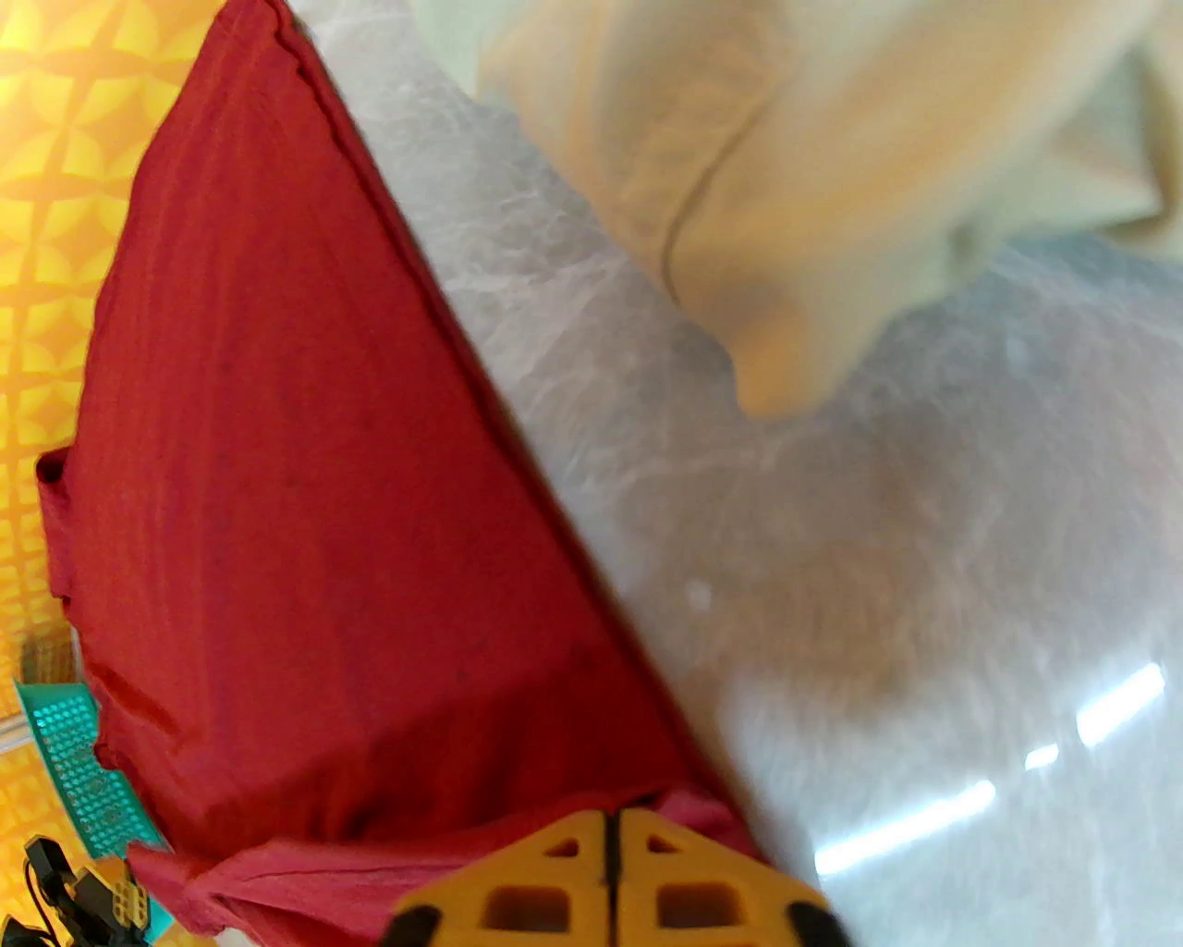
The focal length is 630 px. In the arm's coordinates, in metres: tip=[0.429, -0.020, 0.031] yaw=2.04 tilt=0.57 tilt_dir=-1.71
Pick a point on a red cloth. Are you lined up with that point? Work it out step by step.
Red cloth: at (359, 656)
Where the gripper would land: (663, 746)
Offset right in the image ≈ -0.087 m
Offset up in the image ≈ -0.002 m
Image right, in the arm's axes = (cos(yaw), sin(yaw)) = (cos(2.04), sin(2.04)) = (-0.452, 0.892)
Image up, in the arm's axes = (-sin(yaw), cos(yaw)) = (-0.892, -0.452)
Move = offset right × image right + offset up × image up = -0.087 × (-0.452, 0.892) + (-0.002) × (-0.892, -0.452) = (0.041, -0.077) m
New position = tip + move = (0.429, -0.020) + (0.041, -0.077) = (0.470, -0.097) m
Length of the move = √(0.041² + (-0.077)²) = 0.087 m
Lined up (within 0.02 m)? 0.087 ≥ 0.02, so no
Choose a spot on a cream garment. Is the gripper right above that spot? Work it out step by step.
Cream garment: at (807, 169)
Where the gripper would land: (663, 746)
Offset right in the image ≈ 0.029 m
Offset up in the image ≈ 0.086 m
Image right, in the arm's axes = (cos(yaw), sin(yaw)) = (cos(2.04), sin(2.04)) = (-0.452, 0.892)
Image up, in the arm's axes = (-sin(yaw), cos(yaw)) = (-0.892, -0.452)
Move = offset right × image right + offset up × image up = 0.029 × (-0.452, 0.892) + 0.086 × (-0.892, -0.452) = (-0.090, -0.013) m
New position = tip + move = (0.429, -0.020) + (-0.090, -0.013) = (0.339, -0.033) m
Length of the move = √((-0.090)² + (-0.013)²) = 0.091 m
Lined up (within 0.02 m)? 0.091 ≥ 0.02, so no
